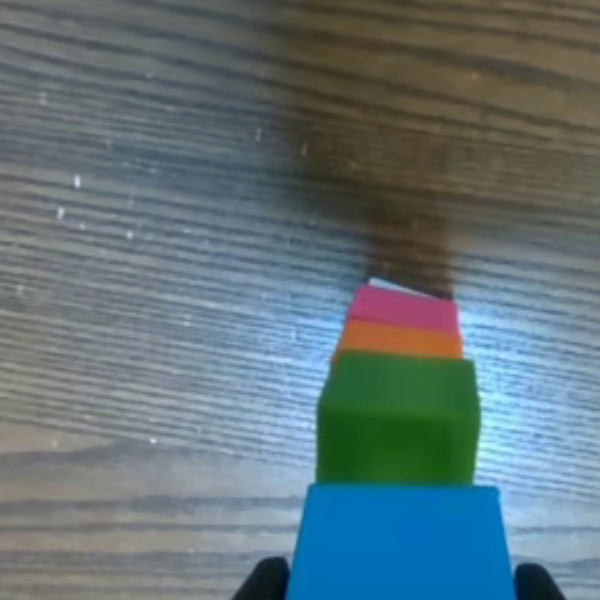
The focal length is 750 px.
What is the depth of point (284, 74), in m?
0.197
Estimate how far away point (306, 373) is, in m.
0.224
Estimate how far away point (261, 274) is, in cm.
21.5
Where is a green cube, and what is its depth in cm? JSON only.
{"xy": [402, 400], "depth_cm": 13.0}
